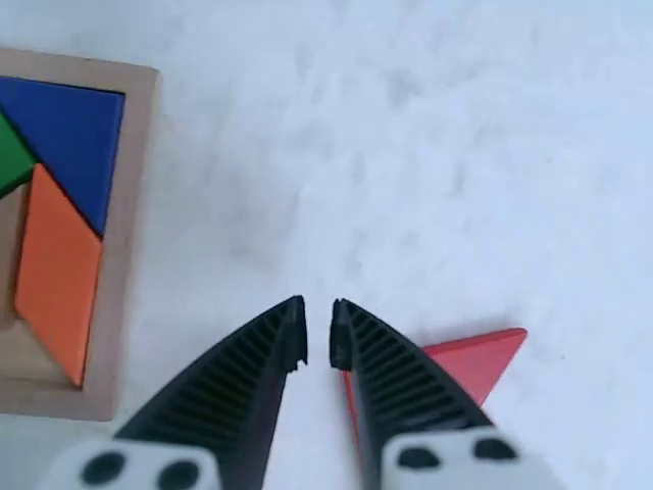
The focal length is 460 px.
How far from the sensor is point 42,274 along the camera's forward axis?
14.9 cm

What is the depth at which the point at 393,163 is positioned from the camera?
0.165 metres

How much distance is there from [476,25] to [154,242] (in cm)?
13.8

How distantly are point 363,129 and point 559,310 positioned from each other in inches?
3.84

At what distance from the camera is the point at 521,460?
0.073 m

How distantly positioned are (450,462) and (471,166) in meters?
0.117

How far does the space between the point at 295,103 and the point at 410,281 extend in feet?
0.247

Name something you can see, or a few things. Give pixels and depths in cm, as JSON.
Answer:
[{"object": "red triangle", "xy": [480, 354], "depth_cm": 16.0}]

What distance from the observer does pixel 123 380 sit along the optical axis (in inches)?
6.28

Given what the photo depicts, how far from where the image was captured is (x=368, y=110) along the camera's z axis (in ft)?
0.537

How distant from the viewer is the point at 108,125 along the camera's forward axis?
150 millimetres

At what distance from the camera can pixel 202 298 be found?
0.162m

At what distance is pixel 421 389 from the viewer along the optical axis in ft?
0.300

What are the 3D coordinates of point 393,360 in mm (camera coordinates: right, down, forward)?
(12, 25, 101)

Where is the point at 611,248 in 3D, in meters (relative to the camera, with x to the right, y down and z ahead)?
(0.101, 0.001, 0.170)
